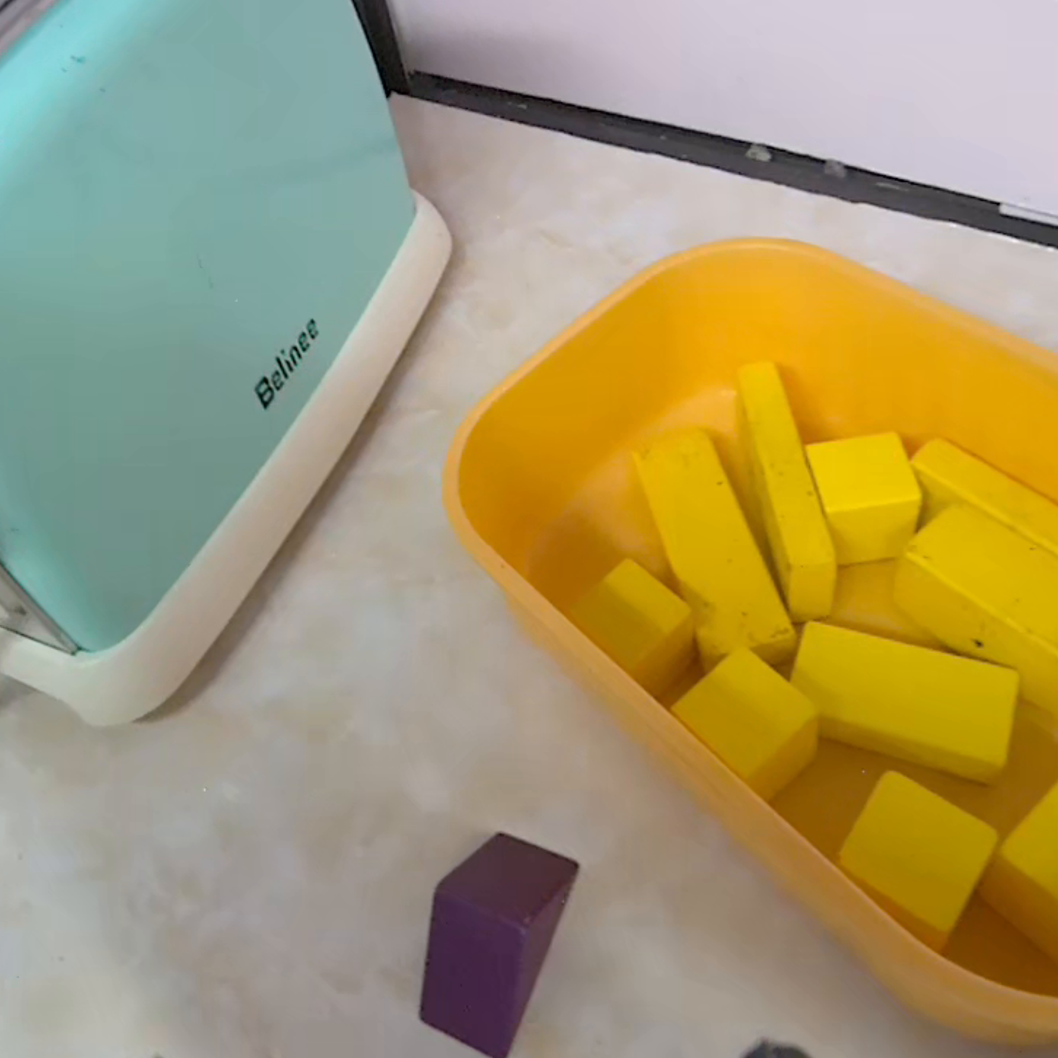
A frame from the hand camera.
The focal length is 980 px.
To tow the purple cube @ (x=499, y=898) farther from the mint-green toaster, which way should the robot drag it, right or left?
right
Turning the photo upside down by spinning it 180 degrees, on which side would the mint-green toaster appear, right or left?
right
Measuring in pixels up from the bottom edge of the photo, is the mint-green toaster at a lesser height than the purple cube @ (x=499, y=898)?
no
